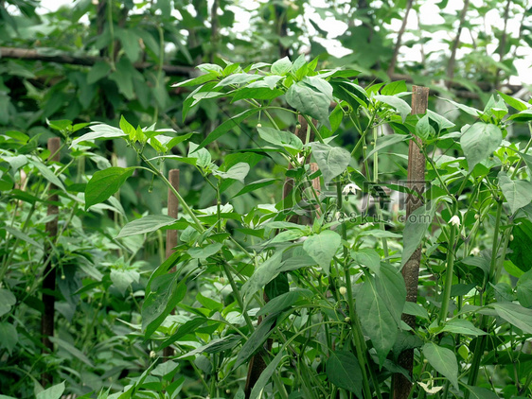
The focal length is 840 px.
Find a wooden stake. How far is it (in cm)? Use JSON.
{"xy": [51, 268], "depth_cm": 184.7}
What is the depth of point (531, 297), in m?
1.281
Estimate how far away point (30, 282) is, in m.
1.896
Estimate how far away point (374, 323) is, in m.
1.152
